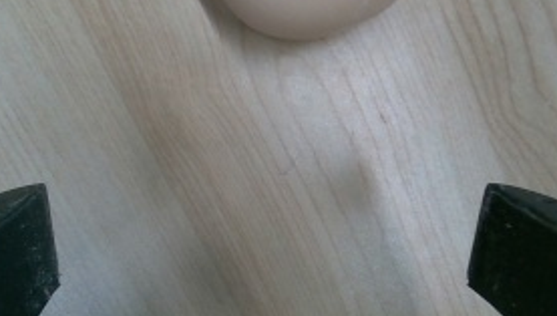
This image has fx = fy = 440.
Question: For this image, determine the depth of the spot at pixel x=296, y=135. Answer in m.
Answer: 0.131 meters

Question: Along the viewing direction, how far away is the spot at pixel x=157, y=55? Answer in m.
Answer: 0.125 meters

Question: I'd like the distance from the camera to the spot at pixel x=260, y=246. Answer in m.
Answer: 0.134 meters

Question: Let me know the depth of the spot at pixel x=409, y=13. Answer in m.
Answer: 0.132 meters

